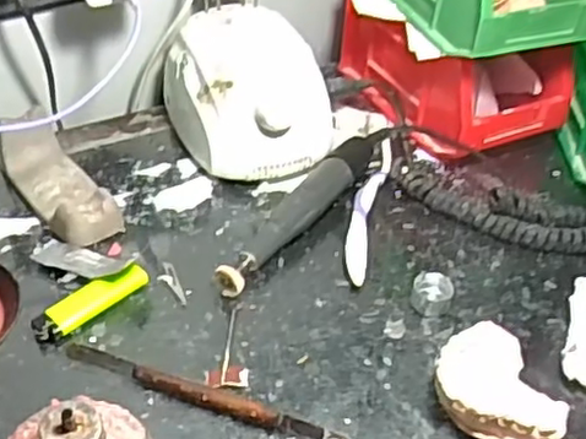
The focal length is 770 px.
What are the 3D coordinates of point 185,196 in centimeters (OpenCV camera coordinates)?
(-8.0, -1.7, 56.8)

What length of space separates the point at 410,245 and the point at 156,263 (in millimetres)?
173

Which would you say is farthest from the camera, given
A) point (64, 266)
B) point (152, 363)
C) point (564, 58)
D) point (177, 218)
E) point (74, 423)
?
point (564, 58)

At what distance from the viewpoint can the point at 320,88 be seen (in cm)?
59.1

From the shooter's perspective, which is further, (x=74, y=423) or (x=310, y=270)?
(x=310, y=270)

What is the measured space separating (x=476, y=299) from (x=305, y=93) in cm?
19.5

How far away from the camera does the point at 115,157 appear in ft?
1.958

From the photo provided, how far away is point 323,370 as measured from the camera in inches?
17.80

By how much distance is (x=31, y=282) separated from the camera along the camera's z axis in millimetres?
489

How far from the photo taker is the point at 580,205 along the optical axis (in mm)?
576

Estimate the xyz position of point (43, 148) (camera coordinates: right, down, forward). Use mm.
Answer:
(-191, -54, 577)

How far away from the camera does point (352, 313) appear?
49.0 centimetres

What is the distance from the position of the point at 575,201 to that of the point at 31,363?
0.401 metres

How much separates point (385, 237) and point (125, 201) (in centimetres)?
18.8

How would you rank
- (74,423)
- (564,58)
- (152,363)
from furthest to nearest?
(564,58) > (152,363) > (74,423)

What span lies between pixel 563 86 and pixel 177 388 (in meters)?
0.371

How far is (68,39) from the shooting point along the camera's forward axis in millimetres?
606

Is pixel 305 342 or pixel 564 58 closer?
pixel 305 342

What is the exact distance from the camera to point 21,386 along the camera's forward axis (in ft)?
1.406

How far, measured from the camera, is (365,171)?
1.927 feet

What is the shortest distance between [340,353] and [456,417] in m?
0.079

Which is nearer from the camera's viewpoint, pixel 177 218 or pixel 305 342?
pixel 305 342

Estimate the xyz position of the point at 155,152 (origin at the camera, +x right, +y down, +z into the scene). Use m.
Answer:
(-0.110, -0.053, 0.608)
